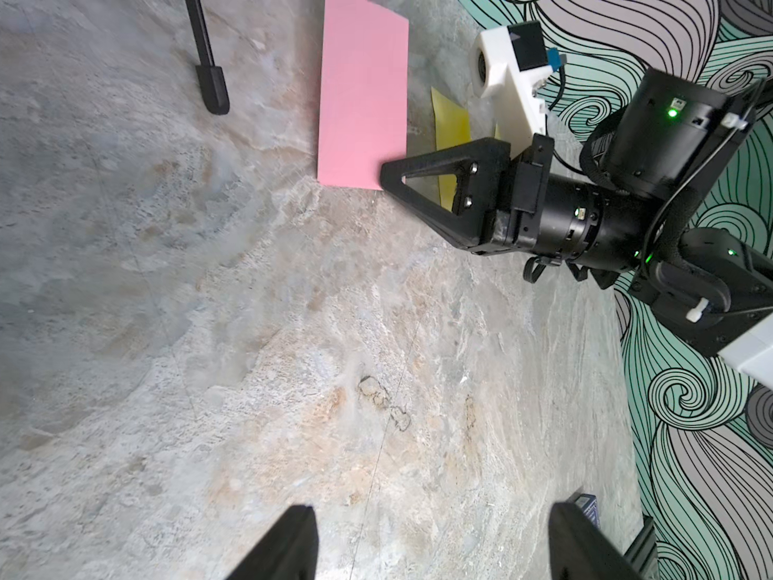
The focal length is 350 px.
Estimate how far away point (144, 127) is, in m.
0.179
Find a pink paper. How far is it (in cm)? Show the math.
Location: (363, 82)
Edges: (321, 93), (406, 95)
Size in pixels = √((406 − 321)² + (95 − 93)²) = 85 px
Real size ≈ 6.6 cm
Distance from the camera = focal length × real size ÷ size in pixels = 350 × 6.6 ÷ 85 = 27.2 cm
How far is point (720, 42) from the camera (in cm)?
56.5
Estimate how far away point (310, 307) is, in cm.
23.2
